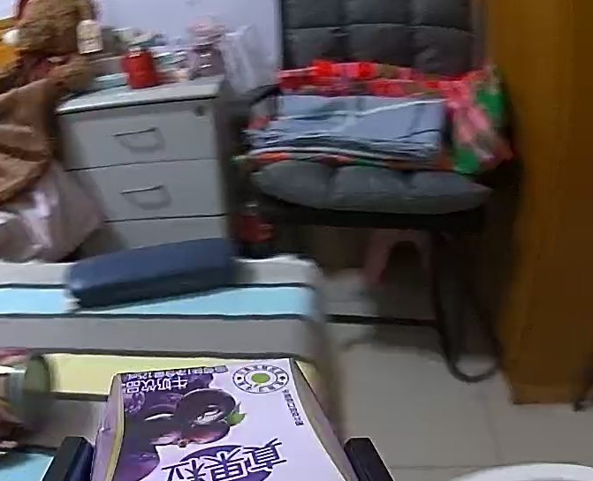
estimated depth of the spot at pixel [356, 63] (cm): 111
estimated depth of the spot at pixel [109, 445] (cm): 10
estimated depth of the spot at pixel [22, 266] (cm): 48
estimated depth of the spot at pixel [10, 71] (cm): 122
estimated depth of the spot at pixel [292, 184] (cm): 92
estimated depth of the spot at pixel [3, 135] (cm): 111
